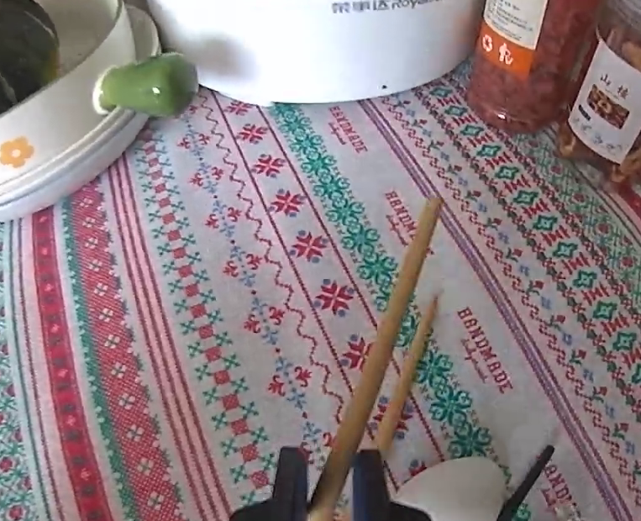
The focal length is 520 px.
Comparing the point at (178,347) and the point at (92,236), the smaller distance from the camera belongs to the point at (178,347).
Comparing the point at (183,77) and the point at (383,91), the smaller distance from the camera belongs to the point at (183,77).
Comparing the point at (566,213) and the point at (456,406), the smaller distance from the camera belongs to the point at (456,406).
Relative to the camera, the point at (13,500) sits at a depth of 17.2 centimetres.
